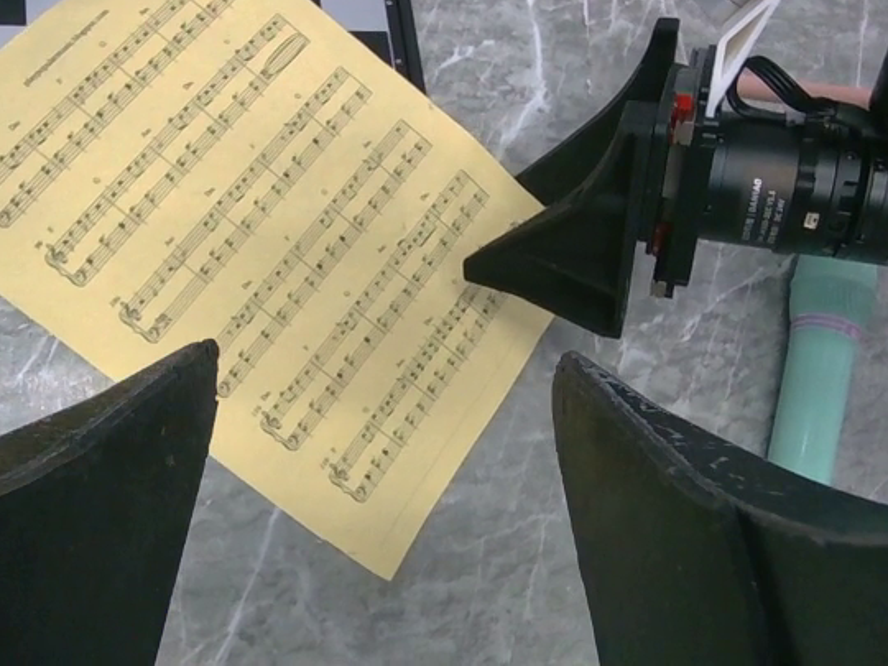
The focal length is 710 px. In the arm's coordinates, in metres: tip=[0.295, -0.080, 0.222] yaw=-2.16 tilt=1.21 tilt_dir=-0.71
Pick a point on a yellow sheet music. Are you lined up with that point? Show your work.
Yellow sheet music: pixel (185, 173)
Going straight down, the gripper lands at: (272, 435)
Error right in the picture ≈ -0.052 m
Error up in the picture ≈ 0.121 m
Picture right, in the arm's axes = (cos(yaw), sin(yaw)) = (cos(-2.16), sin(-2.16)) = (-0.556, -0.831)
Picture up, in the arm's axes = (-sin(yaw), cos(yaw)) = (0.831, -0.556)
Move = error right × picture right + error up × picture up = -0.052 × (-0.556, -0.831) + 0.121 × (0.831, -0.556) = (0.129, -0.024) m
Goal = tip + move = (0.295, -0.080) + (0.129, -0.024) = (0.424, -0.104) m
Distance to move = √(0.129² + (-0.024)²) = 0.131 m
Lined up (within 0.02 m)? 0.131 ≥ 0.02, so no
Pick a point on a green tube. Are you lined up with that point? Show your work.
Green tube: pixel (832, 283)
Going straight down, the gripper lands at: (272, 435)
Error right in the picture ≈ 0.313 m
Error up in the picture ≈ 0.094 m
Picture right, in the arm's axes = (cos(yaw), sin(yaw)) = (cos(-2.16), sin(-2.16)) = (-0.556, -0.831)
Picture up, in the arm's axes = (-sin(yaw), cos(yaw)) = (0.831, -0.556)
Move = error right × picture right + error up × picture up = 0.313 × (-0.556, -0.831) + 0.094 × (0.831, -0.556) = (-0.096, -0.312) m
Goal = tip + move = (0.295, -0.080) + (-0.096, -0.312) = (0.199, -0.392) m
Distance to move = √((-0.096)² + (-0.312)²) = 0.326 m
Lined up (within 0.02 m)? 0.326 ≥ 0.02, so no
